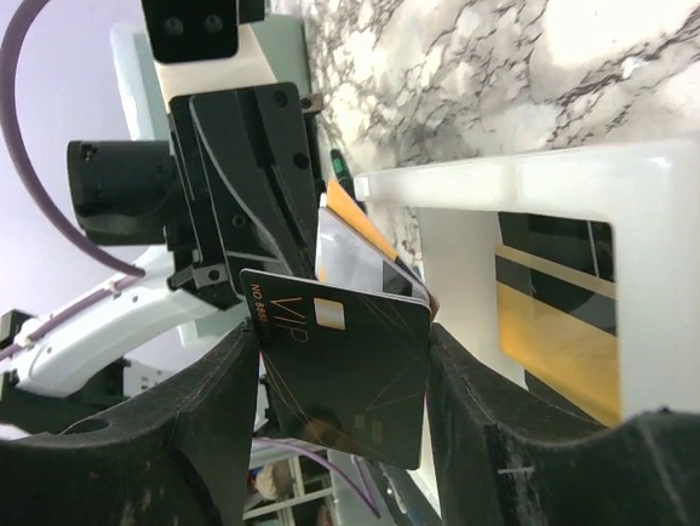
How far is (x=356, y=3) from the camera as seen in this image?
38.2 cm

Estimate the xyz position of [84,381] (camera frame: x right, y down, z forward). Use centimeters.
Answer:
(-24.0, 10.7, 43.2)

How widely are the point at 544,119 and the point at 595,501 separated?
0.578 feet

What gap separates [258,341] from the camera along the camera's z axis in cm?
13.9

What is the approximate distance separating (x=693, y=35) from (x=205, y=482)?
16.5 centimetres

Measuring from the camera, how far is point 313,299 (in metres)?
0.13

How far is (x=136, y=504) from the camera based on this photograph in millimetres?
65

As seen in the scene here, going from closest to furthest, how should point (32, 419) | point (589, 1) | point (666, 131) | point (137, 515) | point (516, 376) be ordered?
point (137, 515), point (666, 131), point (589, 1), point (516, 376), point (32, 419)

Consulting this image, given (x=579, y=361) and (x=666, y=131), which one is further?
(x=579, y=361)

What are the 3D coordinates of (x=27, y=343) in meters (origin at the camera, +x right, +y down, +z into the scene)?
(-0.277, 0.069, 0.413)

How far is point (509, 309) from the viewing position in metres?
0.21

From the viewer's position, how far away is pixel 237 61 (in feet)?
0.80

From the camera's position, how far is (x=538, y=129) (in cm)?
19.6

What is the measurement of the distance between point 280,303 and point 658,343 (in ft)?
0.32

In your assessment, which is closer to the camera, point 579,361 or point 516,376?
point 579,361

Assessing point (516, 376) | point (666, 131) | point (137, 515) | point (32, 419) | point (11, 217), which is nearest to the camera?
point (137, 515)

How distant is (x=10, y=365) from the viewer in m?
0.41

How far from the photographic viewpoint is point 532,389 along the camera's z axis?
0.661ft

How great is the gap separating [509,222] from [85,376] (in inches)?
15.64

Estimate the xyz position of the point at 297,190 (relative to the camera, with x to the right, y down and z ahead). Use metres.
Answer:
(-0.024, -0.033, 0.217)

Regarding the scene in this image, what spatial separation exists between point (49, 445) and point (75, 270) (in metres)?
0.91

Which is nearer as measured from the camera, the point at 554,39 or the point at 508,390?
the point at 508,390

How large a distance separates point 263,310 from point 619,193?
0.330 feet
